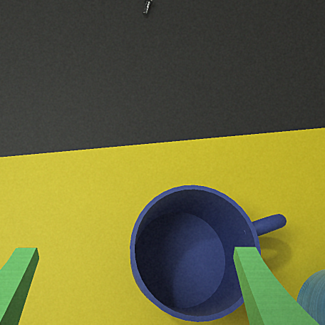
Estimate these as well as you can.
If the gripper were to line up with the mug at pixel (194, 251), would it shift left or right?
right
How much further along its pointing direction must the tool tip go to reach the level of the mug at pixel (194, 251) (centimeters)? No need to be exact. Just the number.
12
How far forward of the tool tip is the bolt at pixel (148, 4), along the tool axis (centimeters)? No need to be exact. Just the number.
33
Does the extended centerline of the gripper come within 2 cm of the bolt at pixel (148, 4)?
Nope.
